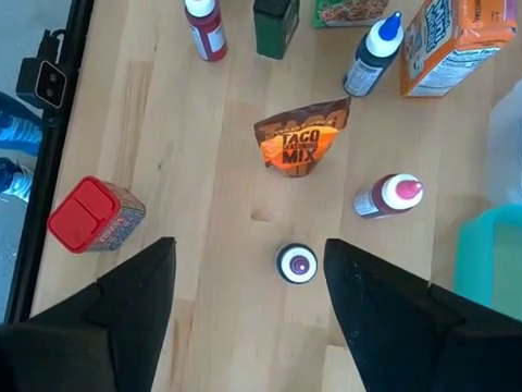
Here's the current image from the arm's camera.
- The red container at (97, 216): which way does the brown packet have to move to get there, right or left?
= left
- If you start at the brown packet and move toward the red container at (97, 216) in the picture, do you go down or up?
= down
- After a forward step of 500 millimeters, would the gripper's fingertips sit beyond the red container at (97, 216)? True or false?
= true
